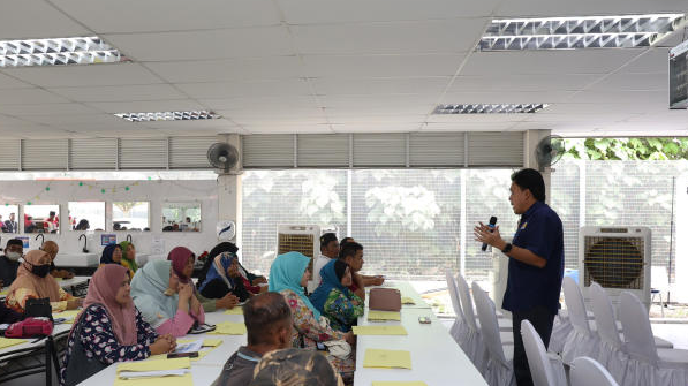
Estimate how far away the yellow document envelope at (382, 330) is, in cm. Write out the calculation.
Endpoints: (352, 330), (406, 329)
Actual size ≈ 36.2 cm
Size in the image = √((406 − 352)² + (330 − 329)²) = 54 px
Focal length ≈ 530 px
Distance from the camera = focal length × actual size ÷ size in the image = 530 × 36.2 ÷ 54 = 355.3 cm
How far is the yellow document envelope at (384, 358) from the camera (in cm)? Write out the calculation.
Endpoints: (362, 358), (411, 359)
Actual size ≈ 25.6 cm
Size in the image = √((411 − 362)² + (359 − 358)²) = 49 px
Distance from the camera = focal length × actual size ÷ size in the image = 530 × 25.6 ÷ 49 = 276.9 cm
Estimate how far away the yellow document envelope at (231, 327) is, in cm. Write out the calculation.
Endpoints: (214, 328), (245, 330)
Actual size ≈ 21.4 cm
Size in the image = √((245 − 214)² + (330 − 328)²) = 31 px
Distance from the camera = focal length × actual size ÷ size in the image = 530 × 21.4 ÷ 31 = 365.9 cm
